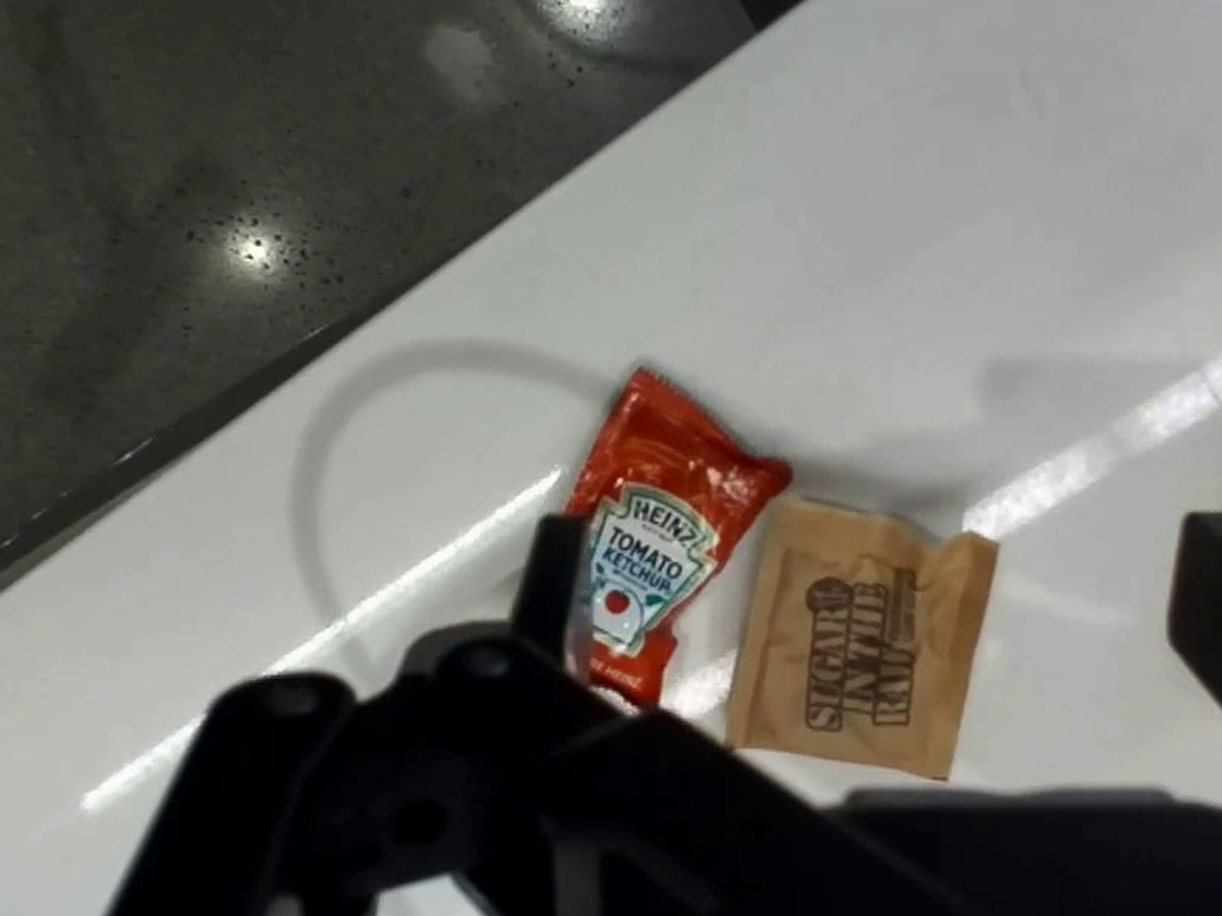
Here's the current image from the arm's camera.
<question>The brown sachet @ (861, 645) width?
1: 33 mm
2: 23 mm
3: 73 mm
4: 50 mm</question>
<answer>4: 50 mm</answer>
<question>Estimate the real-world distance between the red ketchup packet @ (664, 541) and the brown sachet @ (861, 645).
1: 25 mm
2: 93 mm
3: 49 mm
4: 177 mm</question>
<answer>3: 49 mm</answer>
